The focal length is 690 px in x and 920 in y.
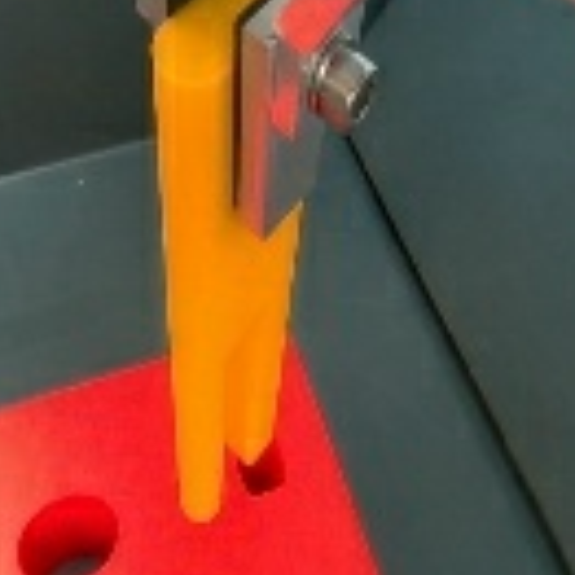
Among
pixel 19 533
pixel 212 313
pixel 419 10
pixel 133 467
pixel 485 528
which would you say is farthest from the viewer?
pixel 419 10

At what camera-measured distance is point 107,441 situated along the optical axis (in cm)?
26.6

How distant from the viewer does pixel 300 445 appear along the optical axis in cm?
28.3

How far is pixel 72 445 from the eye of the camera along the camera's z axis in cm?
26.2

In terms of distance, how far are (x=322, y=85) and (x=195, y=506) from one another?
149 mm

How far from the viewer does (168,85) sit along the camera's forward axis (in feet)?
0.397

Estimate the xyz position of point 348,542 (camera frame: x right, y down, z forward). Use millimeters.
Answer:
(23, 74, 268)

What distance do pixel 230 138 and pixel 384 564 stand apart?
0.225 m

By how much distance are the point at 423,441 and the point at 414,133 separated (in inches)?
5.44

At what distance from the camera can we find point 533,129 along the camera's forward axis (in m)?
0.369

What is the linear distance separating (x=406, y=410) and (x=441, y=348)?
0.126 feet

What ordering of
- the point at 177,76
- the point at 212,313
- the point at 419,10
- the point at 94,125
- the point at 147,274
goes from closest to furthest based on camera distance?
1. the point at 177,76
2. the point at 212,313
3. the point at 147,274
4. the point at 94,125
5. the point at 419,10

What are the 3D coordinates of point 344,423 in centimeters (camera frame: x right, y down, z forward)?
(2.8, 5.1, 34.8)

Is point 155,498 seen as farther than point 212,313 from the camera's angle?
Yes

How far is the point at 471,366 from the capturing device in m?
0.369

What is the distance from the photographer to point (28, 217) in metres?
0.369

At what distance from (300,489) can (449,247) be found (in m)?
0.159

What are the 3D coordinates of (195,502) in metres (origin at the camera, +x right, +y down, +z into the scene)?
(-0.032, 0.056, 0.233)

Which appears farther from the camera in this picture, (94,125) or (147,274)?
(94,125)

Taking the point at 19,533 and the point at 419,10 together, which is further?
the point at 419,10

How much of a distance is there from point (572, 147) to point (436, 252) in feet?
0.253

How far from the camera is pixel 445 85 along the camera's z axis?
40.4 cm

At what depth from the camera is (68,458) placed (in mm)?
259
